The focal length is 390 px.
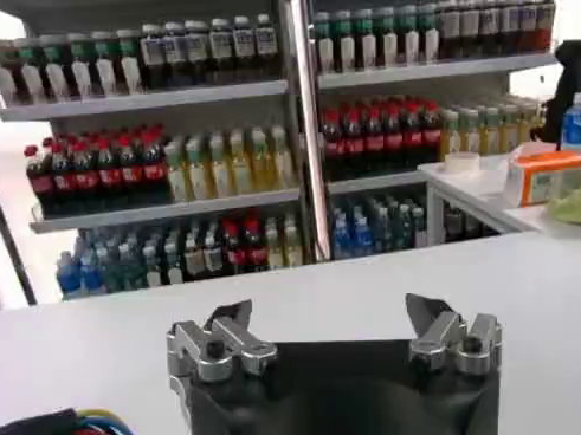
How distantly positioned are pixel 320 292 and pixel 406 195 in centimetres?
111.8

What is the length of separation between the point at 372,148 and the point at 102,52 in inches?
35.98

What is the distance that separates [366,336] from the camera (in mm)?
447

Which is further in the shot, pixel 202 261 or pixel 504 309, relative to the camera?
pixel 202 261

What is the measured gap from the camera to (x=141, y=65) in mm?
1257

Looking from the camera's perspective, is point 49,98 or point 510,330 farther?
point 49,98

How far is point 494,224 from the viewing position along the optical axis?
2.780 feet

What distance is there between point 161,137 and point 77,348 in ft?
3.22

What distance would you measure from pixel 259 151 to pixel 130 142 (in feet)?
1.39

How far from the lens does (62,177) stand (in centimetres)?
129.1

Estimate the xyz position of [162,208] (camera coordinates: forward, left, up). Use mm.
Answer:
(1318, 422, 29)

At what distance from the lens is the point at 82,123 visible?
1.54 meters

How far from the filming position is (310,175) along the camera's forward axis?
48.32 inches

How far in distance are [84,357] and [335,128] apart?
3.485 feet

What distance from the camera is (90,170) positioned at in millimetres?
1297

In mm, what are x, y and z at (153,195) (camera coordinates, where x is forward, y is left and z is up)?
(1358, 466, 74)

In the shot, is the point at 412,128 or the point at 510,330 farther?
the point at 412,128

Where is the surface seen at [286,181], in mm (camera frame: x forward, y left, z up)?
(1353, 10, 125)

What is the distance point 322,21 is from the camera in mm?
1253

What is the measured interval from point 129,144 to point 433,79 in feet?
4.01

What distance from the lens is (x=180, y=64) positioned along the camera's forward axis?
1.26 meters
